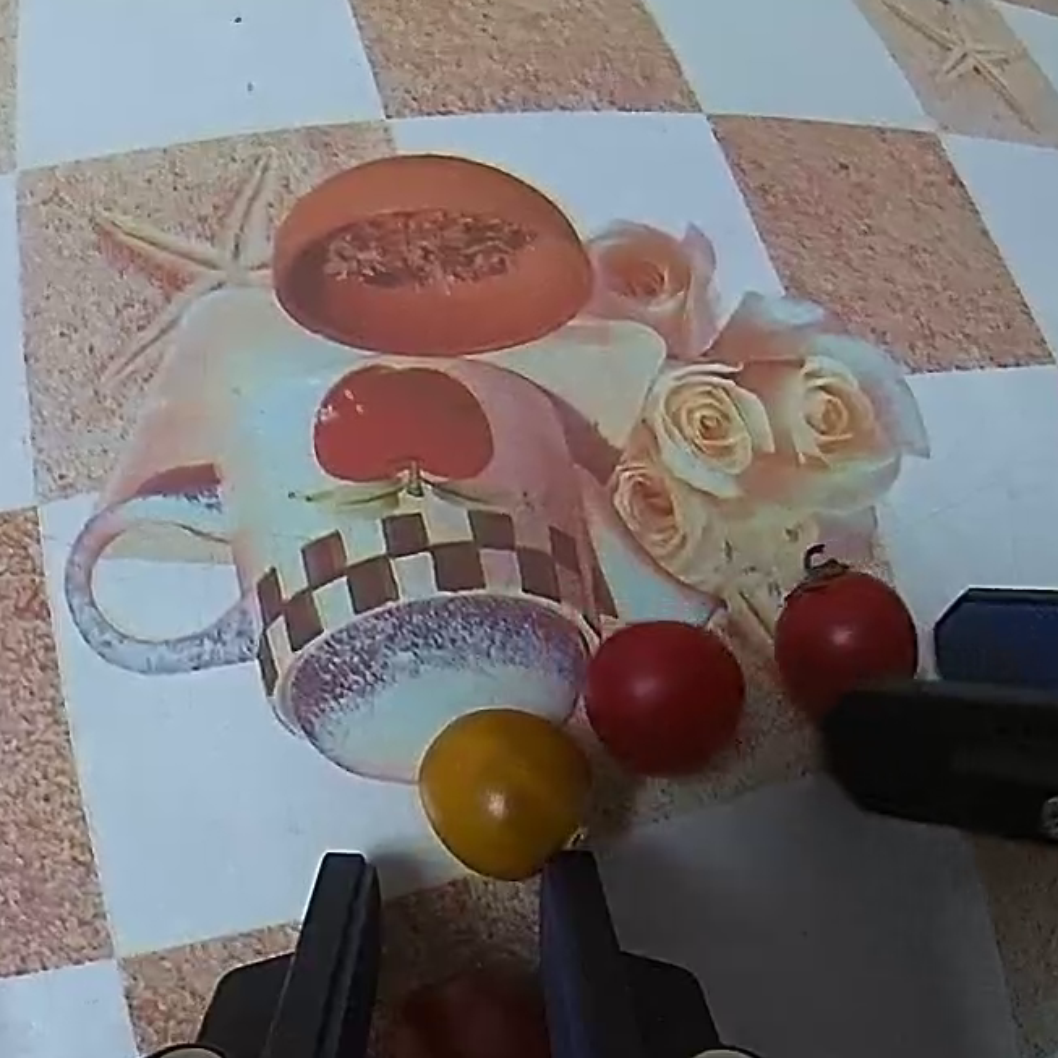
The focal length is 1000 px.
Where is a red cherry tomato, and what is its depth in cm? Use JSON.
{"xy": [665, 697], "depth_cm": 12.8}
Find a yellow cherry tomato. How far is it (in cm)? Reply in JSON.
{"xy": [503, 793], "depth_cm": 11.9}
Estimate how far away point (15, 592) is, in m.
0.13
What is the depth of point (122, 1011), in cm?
11.9
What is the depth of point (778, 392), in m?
0.16
